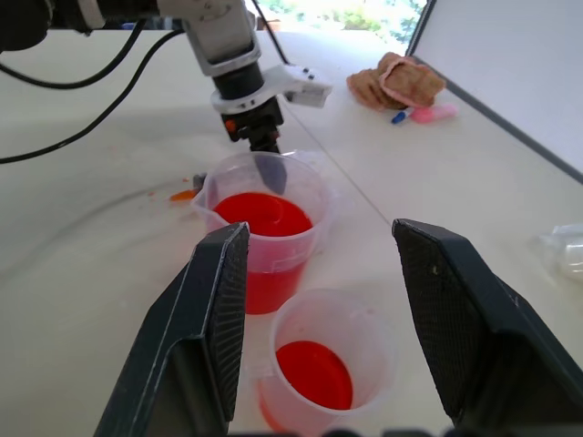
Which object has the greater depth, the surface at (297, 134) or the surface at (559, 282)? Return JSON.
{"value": "surface at (297, 134)"}

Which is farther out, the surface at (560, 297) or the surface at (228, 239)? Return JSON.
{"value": "surface at (560, 297)"}

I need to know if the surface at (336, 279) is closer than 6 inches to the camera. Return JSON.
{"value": false}

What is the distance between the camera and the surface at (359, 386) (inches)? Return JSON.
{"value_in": 10.0}

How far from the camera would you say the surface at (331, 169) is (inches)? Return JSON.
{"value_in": 19.0}

